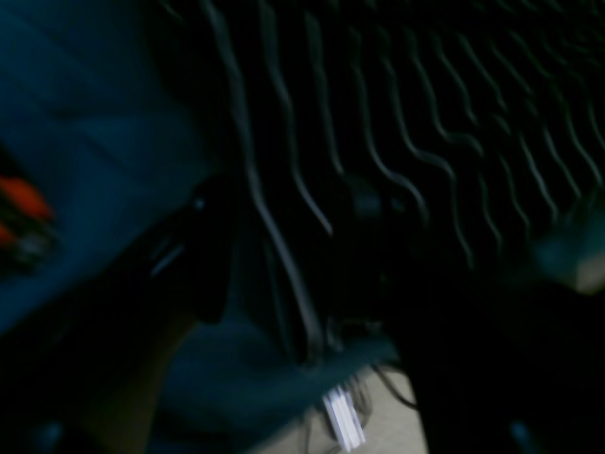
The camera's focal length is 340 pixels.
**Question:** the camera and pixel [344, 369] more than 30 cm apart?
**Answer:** no

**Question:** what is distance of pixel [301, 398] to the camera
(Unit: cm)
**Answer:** 20.9 cm

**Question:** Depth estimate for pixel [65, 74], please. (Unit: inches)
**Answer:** 7.2 in

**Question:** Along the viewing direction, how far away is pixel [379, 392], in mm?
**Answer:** 1004 mm

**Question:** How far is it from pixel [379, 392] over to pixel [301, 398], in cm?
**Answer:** 91.1 cm

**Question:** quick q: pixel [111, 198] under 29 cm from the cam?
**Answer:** yes

